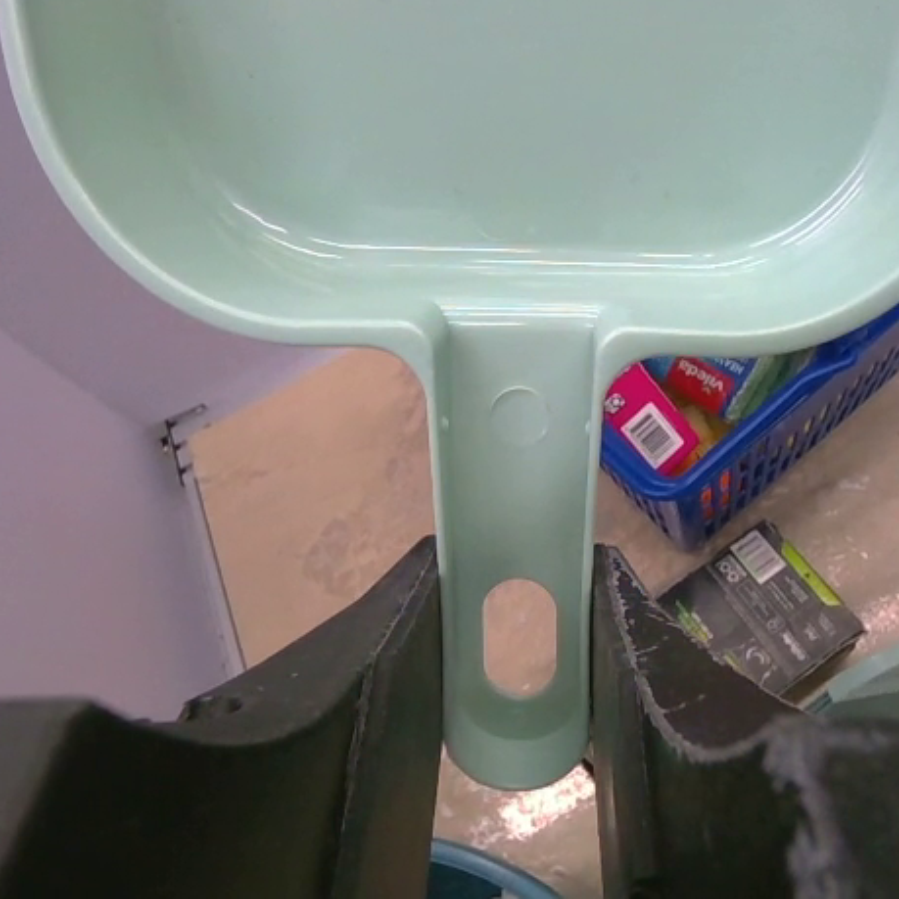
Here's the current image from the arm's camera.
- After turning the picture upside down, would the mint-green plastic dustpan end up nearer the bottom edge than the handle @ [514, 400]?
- Yes
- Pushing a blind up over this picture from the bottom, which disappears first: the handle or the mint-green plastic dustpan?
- The handle
